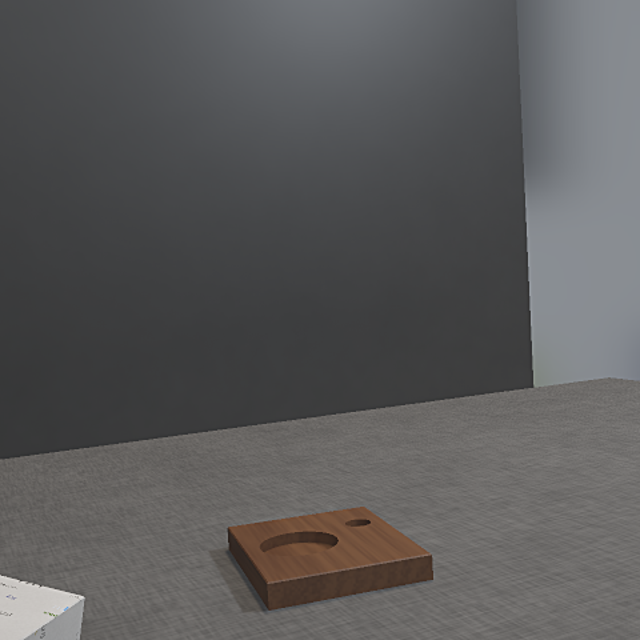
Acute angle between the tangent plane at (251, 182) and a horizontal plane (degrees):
90 degrees
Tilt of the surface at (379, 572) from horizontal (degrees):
90 degrees
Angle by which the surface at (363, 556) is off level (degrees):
0 degrees
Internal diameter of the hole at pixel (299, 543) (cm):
3.3 centimetres
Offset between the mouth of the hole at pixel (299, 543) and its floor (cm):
0.5 centimetres
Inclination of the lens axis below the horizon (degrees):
3 degrees
